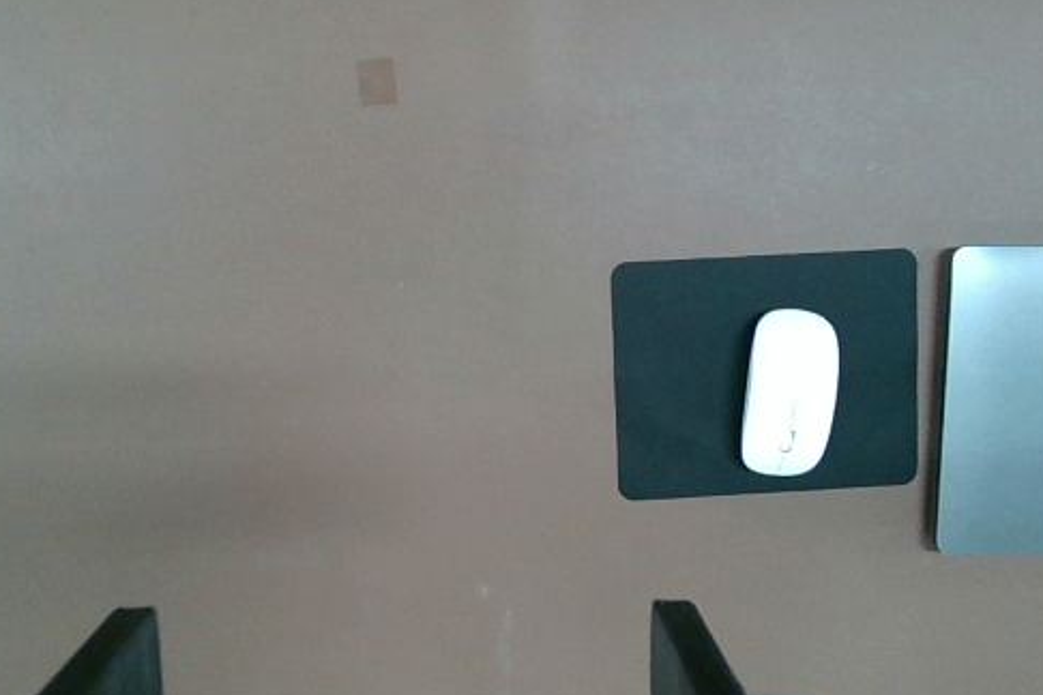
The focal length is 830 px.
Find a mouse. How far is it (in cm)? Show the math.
Pixel: (790, 393)
Edges: (782, 474), (800, 310)
Apparent span = √((800 - 782)² + (474 - 310)²) = 165 px
True span ≈ 11.1 cm
Depth = focal length · true span / apparent span = 830 · 11.1 / 165 = 55.8 cm
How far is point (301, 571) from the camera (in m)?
0.57
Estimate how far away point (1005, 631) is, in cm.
58.4
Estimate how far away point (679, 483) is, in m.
0.57
